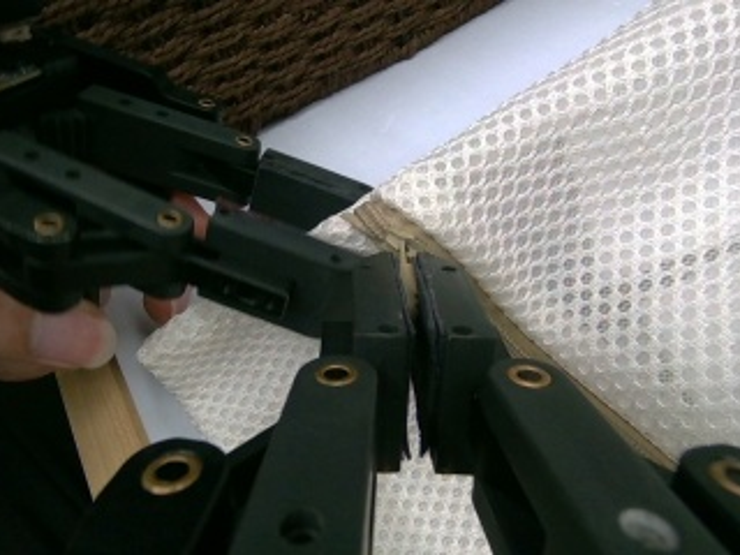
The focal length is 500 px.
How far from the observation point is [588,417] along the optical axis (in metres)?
0.061

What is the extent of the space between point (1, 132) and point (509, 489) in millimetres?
130

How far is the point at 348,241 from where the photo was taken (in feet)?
0.400

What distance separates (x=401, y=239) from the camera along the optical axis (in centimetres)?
11.6

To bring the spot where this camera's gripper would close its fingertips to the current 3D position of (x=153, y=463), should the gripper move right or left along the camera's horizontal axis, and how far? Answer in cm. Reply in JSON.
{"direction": "left", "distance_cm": 3.1}

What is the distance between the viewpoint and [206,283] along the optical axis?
109 millimetres

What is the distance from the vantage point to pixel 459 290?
0.090m

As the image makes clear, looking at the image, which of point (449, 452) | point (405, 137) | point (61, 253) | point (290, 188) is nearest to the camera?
point (449, 452)

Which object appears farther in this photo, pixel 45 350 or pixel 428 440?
pixel 45 350

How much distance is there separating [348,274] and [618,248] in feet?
0.207

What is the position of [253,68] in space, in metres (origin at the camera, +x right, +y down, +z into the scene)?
(-0.058, -0.104, 0.247)

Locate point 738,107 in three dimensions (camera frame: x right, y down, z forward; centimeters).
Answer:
(7.8, -3.6, 10.7)

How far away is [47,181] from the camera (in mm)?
107

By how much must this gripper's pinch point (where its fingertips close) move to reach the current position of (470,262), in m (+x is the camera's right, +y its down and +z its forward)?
(0.017, -0.010, 0.007)

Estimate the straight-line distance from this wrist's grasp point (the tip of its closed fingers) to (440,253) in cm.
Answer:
2.1

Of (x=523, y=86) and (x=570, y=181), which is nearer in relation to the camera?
(x=570, y=181)

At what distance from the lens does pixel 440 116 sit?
9.83 inches

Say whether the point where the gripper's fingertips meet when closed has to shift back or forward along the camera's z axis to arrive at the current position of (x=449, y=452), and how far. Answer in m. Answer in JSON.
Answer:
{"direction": "back", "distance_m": 0.033}

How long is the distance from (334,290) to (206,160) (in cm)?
8.0

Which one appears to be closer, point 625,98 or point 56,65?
point 625,98

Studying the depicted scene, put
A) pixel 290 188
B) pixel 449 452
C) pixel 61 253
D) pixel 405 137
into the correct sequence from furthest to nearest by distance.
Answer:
pixel 405 137, pixel 290 188, pixel 61 253, pixel 449 452

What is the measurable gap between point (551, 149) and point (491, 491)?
7.6cm

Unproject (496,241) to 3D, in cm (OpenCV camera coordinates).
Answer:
(3.0, -0.8, 11.8)

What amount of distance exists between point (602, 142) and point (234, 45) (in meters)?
0.187

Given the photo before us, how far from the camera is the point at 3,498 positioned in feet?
0.754

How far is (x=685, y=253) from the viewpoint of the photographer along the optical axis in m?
0.105

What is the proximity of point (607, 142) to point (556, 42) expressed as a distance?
191 mm
